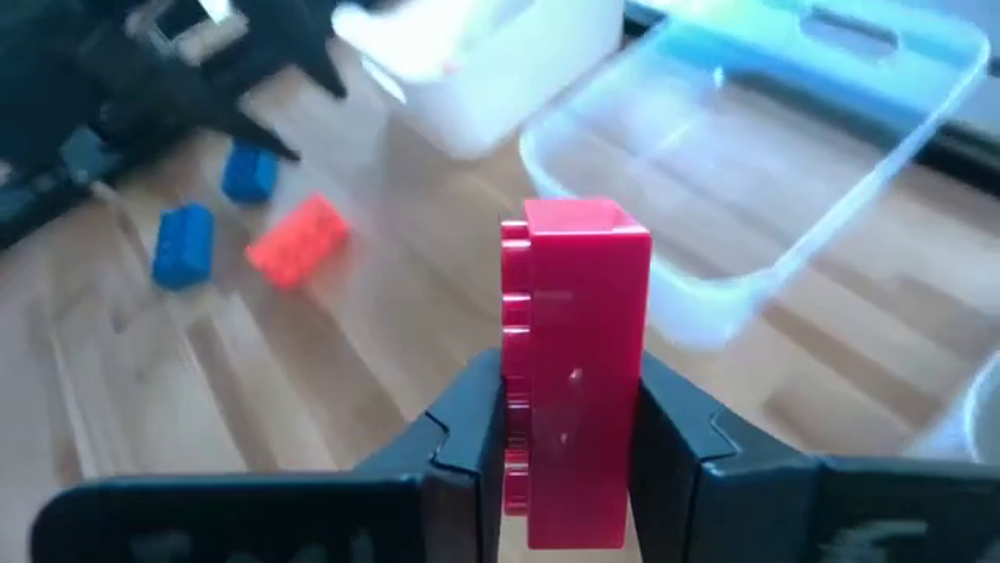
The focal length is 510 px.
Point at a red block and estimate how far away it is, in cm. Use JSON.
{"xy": [577, 368], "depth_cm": 8.6}
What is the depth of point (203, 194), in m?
0.43
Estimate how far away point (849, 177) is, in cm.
30.3
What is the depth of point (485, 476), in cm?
6.9
